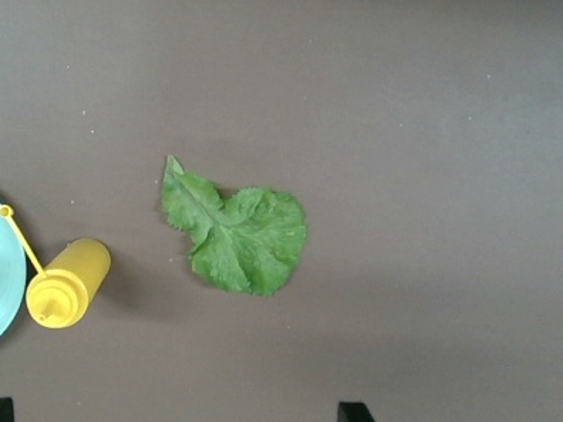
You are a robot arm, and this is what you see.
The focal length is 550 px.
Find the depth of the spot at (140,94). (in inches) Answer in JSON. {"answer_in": 21}
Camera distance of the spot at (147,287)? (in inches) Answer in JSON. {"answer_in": 22}
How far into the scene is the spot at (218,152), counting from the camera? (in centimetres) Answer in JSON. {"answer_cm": 55}
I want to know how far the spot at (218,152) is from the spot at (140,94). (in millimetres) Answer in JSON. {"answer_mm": 96}
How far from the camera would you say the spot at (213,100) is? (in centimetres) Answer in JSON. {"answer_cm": 54}
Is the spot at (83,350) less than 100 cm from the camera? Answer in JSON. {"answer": true}
